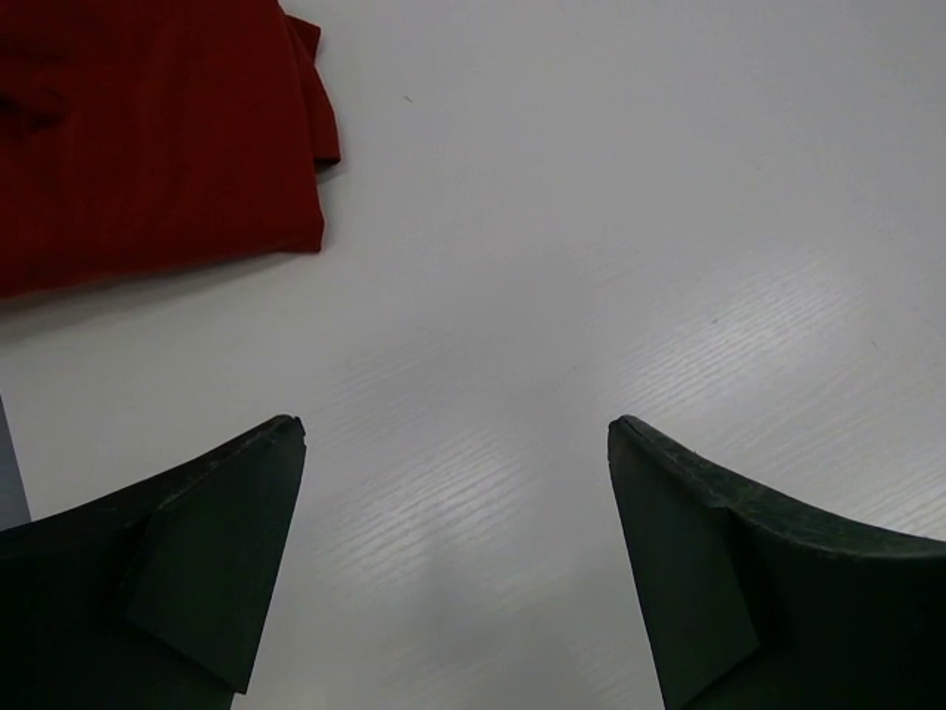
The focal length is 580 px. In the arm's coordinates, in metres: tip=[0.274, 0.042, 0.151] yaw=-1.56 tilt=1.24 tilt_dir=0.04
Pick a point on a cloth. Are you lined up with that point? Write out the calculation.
Cloth: pixel (169, 126)
Where the gripper would land, going straight down: (488, 496)
Gap right in the image ≈ -0.160 m
Gap up in the image ≈ 0.181 m
Image right, in the arm's axes = (cos(yaw), sin(yaw)) = (cos(-1.56), sin(-1.56)) = (0.011, -1.000)
Image up, in the arm's axes = (-sin(yaw), cos(yaw)) = (1.000, 0.011)
Move = gap right * image right + gap up * image up = -0.160 * (0.011, -1.000) + 0.181 * (1.000, 0.011) = (0.179, 0.162) m
Target = tip + move = (0.274, 0.042) + (0.179, 0.162) = (0.453, 0.204) m
Distance to move = sqrt(0.179^2 + 0.162^2) = 0.241 m
Lined up (within 0.02 m)? 0.241 >= 0.02, so no
